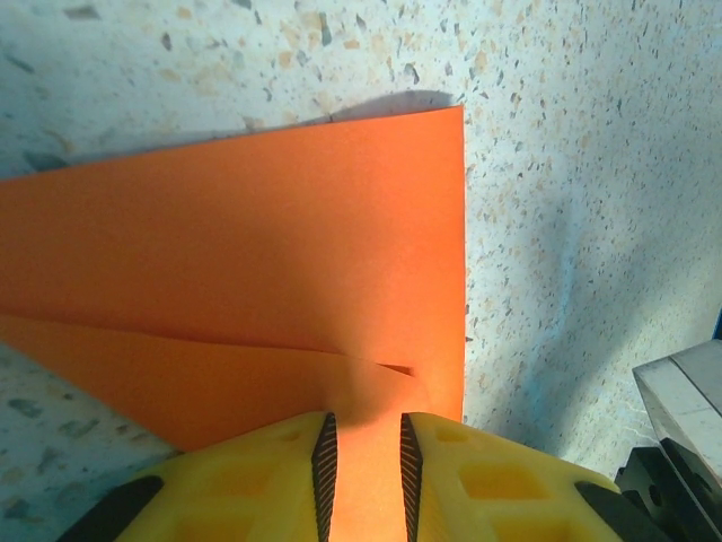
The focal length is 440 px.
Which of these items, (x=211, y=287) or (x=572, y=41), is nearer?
(x=211, y=287)

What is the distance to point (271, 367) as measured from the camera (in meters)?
0.078

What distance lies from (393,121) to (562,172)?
81 mm

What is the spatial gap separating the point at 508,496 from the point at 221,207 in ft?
0.198

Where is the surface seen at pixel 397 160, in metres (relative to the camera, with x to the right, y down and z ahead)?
(0.007, -0.021, 0.085)

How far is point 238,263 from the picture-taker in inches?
2.69

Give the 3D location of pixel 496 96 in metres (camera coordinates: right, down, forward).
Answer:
(0.033, -0.042, 0.106)

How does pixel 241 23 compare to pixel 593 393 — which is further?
pixel 593 393

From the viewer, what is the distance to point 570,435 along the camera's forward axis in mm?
215

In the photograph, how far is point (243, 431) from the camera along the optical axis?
7.8 centimetres

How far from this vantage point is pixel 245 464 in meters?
0.067

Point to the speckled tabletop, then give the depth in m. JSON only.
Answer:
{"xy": [564, 169], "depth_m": 0.140}

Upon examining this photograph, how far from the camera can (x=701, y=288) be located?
1.180ft

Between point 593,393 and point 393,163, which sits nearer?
point 393,163

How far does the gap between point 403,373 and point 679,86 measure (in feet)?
0.637

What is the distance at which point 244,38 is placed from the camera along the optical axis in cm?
6.3

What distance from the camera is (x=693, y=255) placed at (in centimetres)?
30.4

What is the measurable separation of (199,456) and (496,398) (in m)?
0.107
